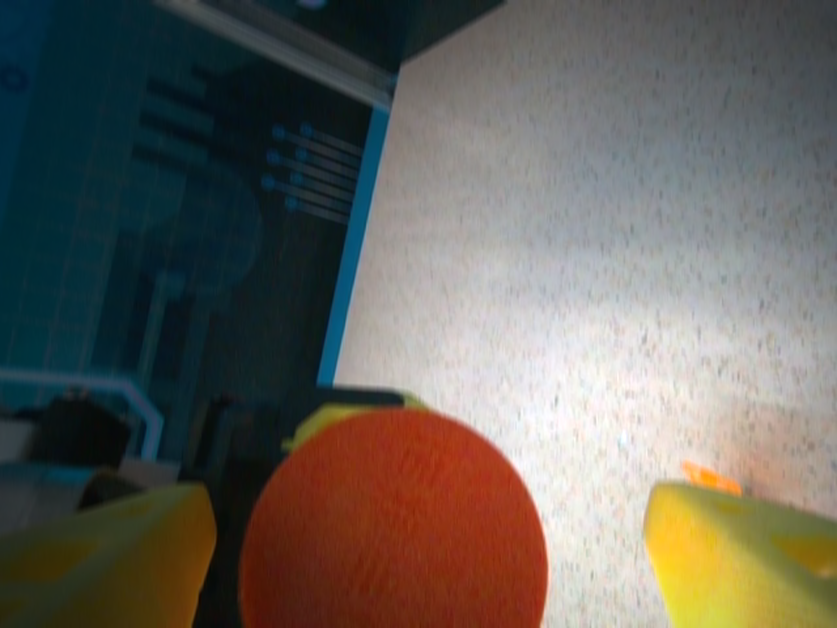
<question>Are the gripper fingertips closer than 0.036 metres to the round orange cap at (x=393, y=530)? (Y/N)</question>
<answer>Y</answer>
